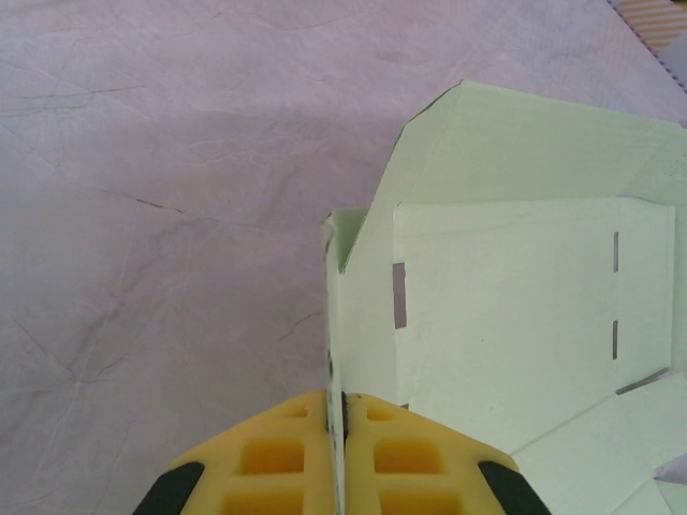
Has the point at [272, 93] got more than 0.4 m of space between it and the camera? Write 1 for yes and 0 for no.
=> 0
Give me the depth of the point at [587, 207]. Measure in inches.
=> 7.9 in.
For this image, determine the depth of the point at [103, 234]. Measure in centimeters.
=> 15.1 cm.
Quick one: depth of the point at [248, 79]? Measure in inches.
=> 8.4 in.
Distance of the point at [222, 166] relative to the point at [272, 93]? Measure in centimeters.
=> 5.7 cm.
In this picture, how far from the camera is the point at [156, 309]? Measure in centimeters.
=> 14.7 cm.
